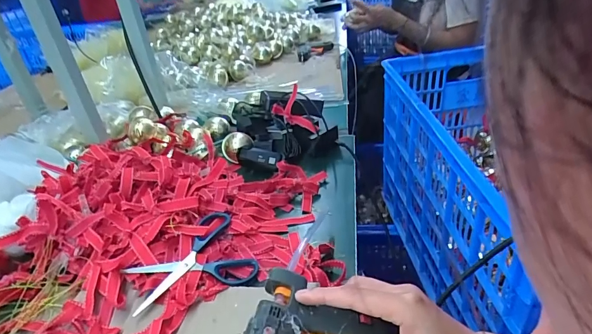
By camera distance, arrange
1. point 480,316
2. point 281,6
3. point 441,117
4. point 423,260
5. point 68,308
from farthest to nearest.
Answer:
1. point 281,6
2. point 441,117
3. point 423,260
4. point 480,316
5. point 68,308

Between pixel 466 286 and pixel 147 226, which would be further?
pixel 466 286

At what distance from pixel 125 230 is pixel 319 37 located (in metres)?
0.98

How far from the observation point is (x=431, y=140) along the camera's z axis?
0.69 metres

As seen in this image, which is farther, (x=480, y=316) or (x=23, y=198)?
(x=480, y=316)

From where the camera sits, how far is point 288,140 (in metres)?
0.68

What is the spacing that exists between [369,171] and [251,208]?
0.84 m

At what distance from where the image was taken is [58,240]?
49.9cm

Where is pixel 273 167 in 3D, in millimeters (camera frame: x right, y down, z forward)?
(-39, 1, 661)

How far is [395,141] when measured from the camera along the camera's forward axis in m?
0.90

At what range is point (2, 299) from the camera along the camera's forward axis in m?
0.46

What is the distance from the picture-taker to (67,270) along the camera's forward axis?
1.683ft

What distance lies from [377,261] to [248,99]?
570 millimetres

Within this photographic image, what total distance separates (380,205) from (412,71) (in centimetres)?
60.4

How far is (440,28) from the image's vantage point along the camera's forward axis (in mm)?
1129

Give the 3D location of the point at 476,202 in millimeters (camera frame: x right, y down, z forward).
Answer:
(255, 50, 537)

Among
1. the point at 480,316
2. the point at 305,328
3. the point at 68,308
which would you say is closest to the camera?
the point at 305,328

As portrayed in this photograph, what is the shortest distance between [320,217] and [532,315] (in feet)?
0.95

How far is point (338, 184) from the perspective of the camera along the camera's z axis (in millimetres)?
638

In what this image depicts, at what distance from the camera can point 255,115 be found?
0.76 m

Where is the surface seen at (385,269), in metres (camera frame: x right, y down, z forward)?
(0.251, 0.288, 1.072)

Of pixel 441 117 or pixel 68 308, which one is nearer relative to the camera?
pixel 68 308

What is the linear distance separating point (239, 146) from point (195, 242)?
0.786 ft
